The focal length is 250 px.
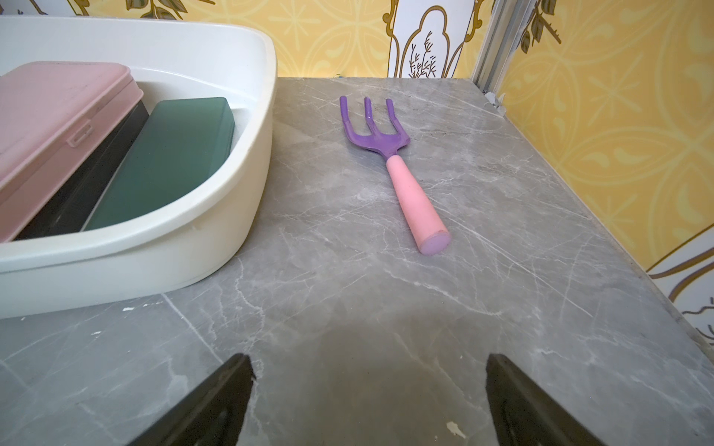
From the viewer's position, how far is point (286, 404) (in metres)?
0.140

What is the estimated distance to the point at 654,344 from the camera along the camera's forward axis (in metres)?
0.175

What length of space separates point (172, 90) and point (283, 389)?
1.081 feet

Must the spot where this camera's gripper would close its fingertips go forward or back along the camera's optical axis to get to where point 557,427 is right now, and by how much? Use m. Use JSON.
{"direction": "back", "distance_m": 0.033}

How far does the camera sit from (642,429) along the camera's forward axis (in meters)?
0.144

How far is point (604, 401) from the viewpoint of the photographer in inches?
5.98

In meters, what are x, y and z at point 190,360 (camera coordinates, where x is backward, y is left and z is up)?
(-0.149, 0.102, -0.076)

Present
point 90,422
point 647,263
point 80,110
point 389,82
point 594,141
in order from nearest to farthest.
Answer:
1. point 90,422
2. point 80,110
3. point 647,263
4. point 594,141
5. point 389,82

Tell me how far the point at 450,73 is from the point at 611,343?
451 millimetres

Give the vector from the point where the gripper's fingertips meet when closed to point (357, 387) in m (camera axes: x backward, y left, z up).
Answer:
(-0.052, 0.003, -0.039)

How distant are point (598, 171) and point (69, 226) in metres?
0.516

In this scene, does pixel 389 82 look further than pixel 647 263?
Yes

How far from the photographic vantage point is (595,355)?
0.167 meters

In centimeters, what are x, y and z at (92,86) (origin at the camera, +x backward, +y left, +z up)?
(-21.6, 23.3, 11.1)

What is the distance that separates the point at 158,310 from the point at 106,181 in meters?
0.139

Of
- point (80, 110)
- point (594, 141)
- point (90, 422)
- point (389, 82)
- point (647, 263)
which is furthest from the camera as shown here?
point (389, 82)

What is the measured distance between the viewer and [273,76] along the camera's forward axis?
19.7 cm

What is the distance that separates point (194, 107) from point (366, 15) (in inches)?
11.21

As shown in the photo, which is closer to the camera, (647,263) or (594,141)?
(647,263)

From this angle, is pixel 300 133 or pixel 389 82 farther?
pixel 389 82

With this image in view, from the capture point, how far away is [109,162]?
8.97 inches

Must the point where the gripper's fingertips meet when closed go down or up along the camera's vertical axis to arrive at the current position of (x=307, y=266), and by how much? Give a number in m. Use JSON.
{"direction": "up", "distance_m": 0.021}

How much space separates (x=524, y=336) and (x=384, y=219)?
5.14 inches

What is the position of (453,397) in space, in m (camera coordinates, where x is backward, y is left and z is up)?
(-0.148, -0.054, -0.095)

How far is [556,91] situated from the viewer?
34.6cm

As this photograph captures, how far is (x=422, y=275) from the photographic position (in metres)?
0.194

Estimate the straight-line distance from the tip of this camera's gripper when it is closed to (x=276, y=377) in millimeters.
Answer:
80
